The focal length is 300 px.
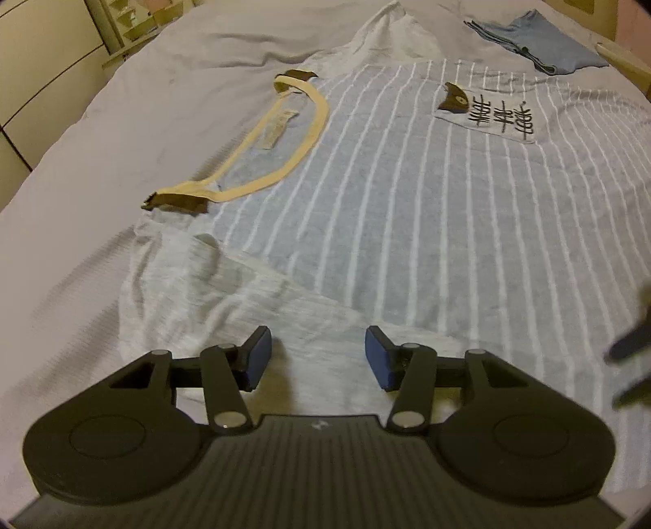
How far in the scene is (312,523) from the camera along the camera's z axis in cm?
3.4

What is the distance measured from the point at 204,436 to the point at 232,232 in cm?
17.0

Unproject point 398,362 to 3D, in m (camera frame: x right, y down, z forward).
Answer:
(0.027, 0.037, 0.104)

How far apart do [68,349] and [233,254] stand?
0.152 m

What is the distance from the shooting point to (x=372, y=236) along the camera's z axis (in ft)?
0.616

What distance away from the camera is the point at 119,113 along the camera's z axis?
426 mm

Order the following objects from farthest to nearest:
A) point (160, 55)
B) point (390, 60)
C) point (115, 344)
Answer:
point (160, 55)
point (390, 60)
point (115, 344)

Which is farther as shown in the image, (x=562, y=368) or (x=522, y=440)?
(x=562, y=368)

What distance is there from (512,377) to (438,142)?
0.698 feet

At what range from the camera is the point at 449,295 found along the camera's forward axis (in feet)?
0.509

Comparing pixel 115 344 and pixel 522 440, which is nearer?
pixel 522 440

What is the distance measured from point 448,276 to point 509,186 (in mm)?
98

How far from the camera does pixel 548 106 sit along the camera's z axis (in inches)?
9.50

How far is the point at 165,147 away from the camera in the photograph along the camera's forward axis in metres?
0.307

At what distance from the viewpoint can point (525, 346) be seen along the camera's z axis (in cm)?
12.7

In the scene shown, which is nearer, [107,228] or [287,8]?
[107,228]

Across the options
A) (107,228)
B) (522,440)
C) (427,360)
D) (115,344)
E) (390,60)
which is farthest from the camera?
(390,60)

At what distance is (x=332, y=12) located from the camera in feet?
1.244

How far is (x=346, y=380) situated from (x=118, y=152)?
40.9 cm

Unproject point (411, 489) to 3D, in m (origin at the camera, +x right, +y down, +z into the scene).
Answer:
(0.015, 0.040, 0.040)

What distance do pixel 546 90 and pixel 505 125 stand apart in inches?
5.18

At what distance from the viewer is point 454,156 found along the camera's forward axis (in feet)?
0.724

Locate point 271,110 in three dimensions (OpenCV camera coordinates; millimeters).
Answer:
(-57, -163, 302)
